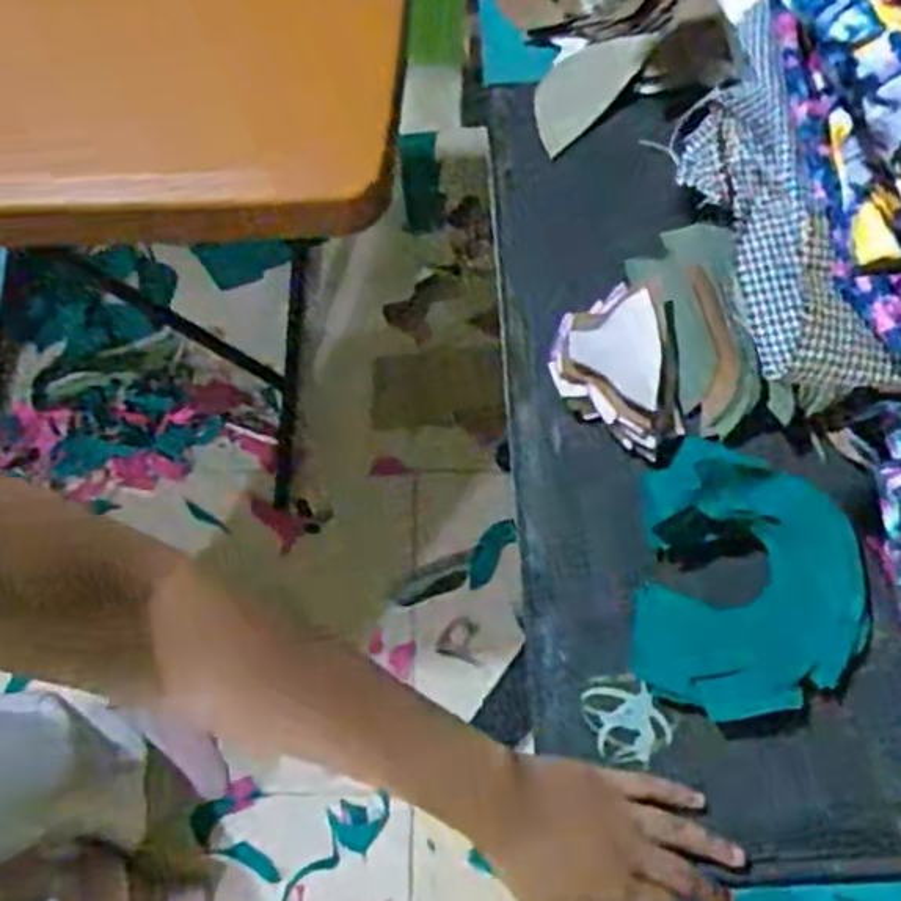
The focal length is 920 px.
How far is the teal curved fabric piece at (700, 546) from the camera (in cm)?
53.2
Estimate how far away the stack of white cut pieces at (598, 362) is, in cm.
57.0
